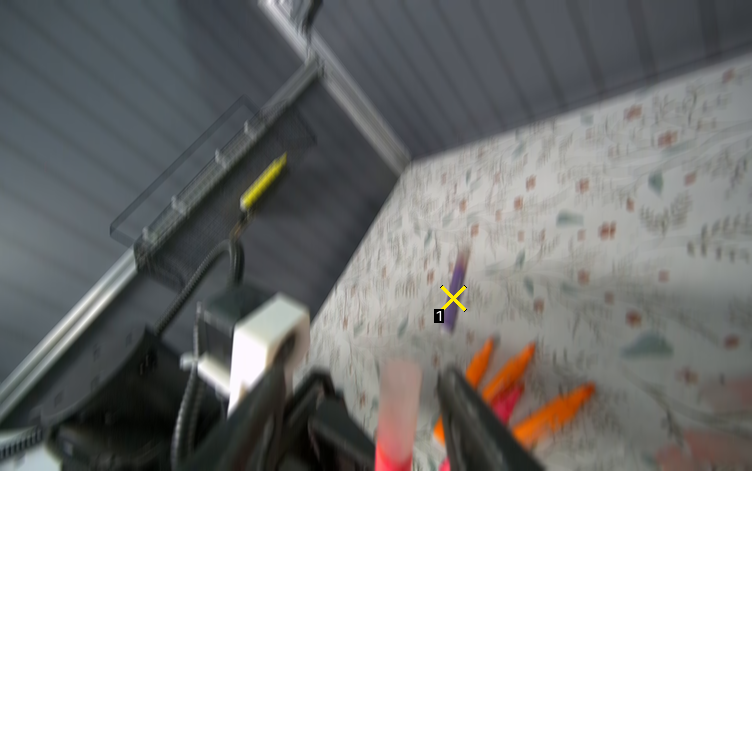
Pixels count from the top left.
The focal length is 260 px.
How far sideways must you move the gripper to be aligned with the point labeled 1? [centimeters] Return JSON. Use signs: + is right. {"right_cm": 12.5}
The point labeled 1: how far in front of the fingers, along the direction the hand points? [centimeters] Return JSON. {"result_cm": 23.6}
